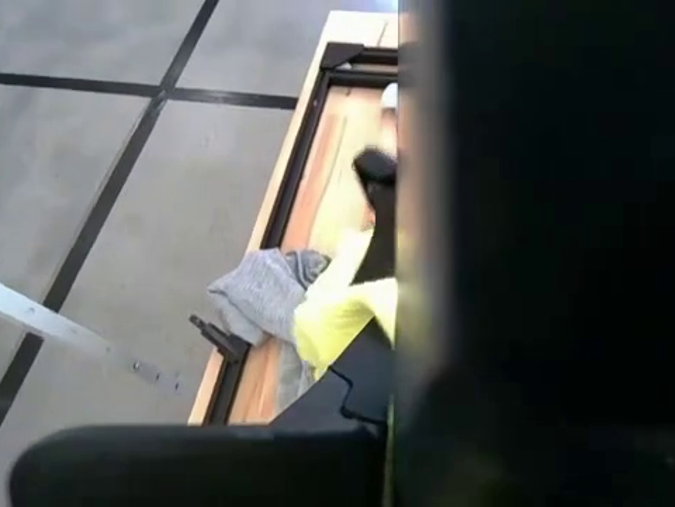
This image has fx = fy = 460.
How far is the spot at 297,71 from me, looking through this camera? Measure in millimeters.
The camera is 1980 millimeters from the spot at 297,71.
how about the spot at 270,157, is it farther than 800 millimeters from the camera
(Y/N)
Y.
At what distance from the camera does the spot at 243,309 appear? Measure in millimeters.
I'd estimate 523 millimeters.
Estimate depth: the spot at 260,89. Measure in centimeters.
Maybe 194.6 centimeters.
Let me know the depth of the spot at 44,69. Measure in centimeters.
216.3 centimeters or so.
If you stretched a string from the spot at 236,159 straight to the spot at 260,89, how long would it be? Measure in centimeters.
Close to 38.6 centimeters.
